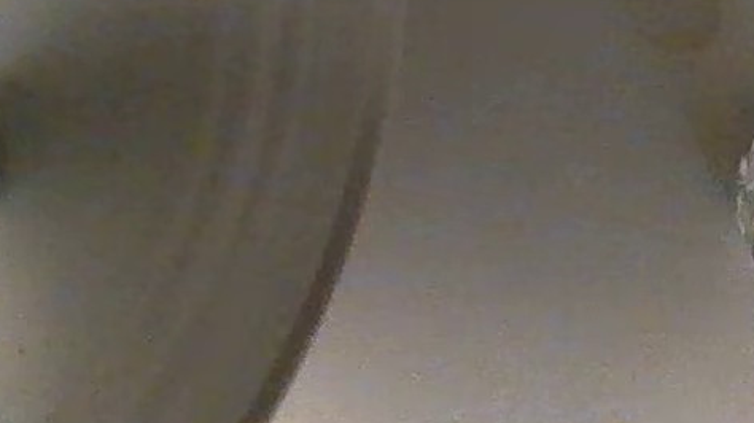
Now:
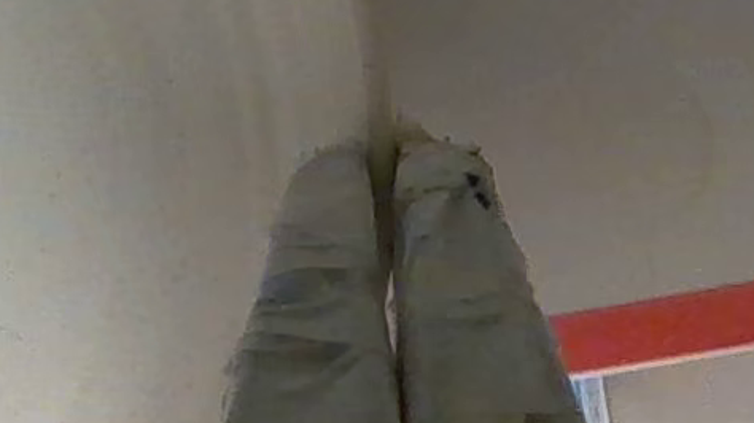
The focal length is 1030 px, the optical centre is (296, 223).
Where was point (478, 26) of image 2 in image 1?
[466, 185]
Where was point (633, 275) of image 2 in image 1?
out of view
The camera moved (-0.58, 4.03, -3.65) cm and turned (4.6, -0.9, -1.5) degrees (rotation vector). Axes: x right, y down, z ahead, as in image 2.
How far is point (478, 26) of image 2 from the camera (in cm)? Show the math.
Same point in image 1: (466, 185)
Lens distortion: small
With the camera's turn undone = (466, 185) rotated by (-4.6, 0.9, 1.5) degrees = (483, 272)
Shift in y = 272 - 26 = 246 px
Pixels from centre = 272 - 223 = 49 px
Depth = (focal length * move down - pixels from centre * move ahead) / shift = (1030 * 4.03 - 49 * (-3.65)) / 246 = (4150.9 - (-178.85)) / 246 = 4329.75 / 246 = 17.6 cm
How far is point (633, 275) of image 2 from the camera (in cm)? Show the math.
Same point in image 1: out of view, so can't triangulate
Depth: about 16.8 cm
